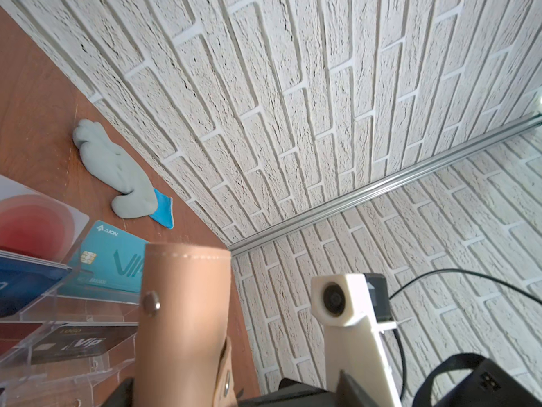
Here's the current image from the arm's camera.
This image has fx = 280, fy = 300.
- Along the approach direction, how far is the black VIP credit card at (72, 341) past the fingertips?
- Projected onto the approach axis, the distance from the fingertips to the black VIP credit card at (72, 341) comes to 8.5 centimetres.
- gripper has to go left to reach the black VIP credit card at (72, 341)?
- Yes
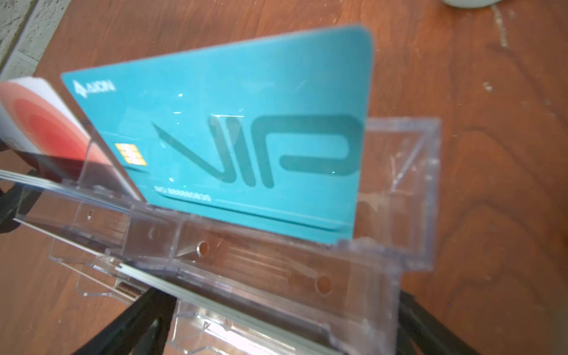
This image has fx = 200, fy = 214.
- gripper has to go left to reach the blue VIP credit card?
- Yes
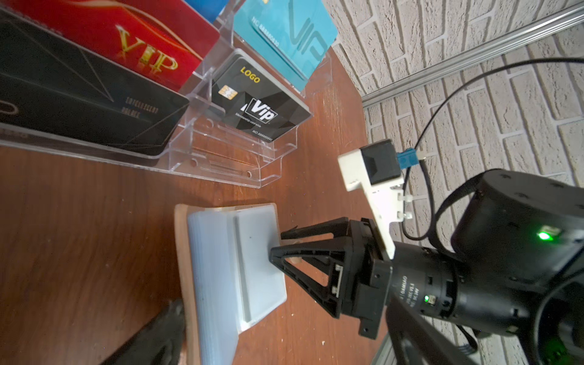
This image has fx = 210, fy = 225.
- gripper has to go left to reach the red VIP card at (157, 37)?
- Yes
